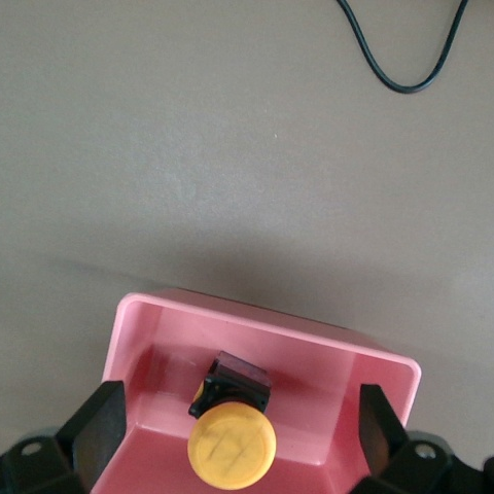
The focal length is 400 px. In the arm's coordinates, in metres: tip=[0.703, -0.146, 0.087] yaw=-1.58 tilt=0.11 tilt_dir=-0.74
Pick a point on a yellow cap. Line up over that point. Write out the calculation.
Yellow cap: at (232, 445)
Spot straight below the gripper: (243, 339)
Offset right in the image ≈ -0.006 m
Offset up in the image ≈ -0.026 m
Image right, in the arm's axes = (cos(yaw), sin(yaw)) = (cos(-1.58), sin(-1.58)) = (-0.009, -1.000)
Image up, in the arm's axes = (-sin(yaw), cos(yaw)) = (1.000, -0.009)
Move = offset right * image right + offset up * image up = -0.006 * (-0.009, -1.000) + (-0.026) * (1.000, -0.009) = (-0.026, 0.006) m
Goal = tip + move = (0.703, -0.146) + (-0.026, 0.006) = (0.677, -0.140) m
Distance to move = sqrt((-0.026)^2 + 0.006^2) = 0.027 m
Lined up before moving (within 0.02 m)? 0.027 >= 0.02, so no
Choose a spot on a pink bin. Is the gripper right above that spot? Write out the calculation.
Pink bin: at (170, 334)
Spot straight below the gripper: (243, 339)
Offset right in the image ≈ -0.045 m
Offset up in the image ≈ 0.005 m
Image right, in the arm's axes = (cos(yaw), sin(yaw)) = (cos(-1.58), sin(-1.58)) = (-0.009, -1.000)
Image up, in the arm's axes = (-sin(yaw), cos(yaw)) = (1.000, -0.009)
Move = offset right * image right + offset up * image up = -0.045 * (-0.009, -1.000) + 0.005 * (1.000, -0.009) = (0.005, 0.045) m
Goal = tip + move = (0.703, -0.146) + (0.005, 0.045) = (0.708, -0.101) m
Distance to move = sqrt(0.005^2 + 0.045^2) = 0.045 m
Lined up (within 0.02 m)? 0.045 >= 0.02, so no
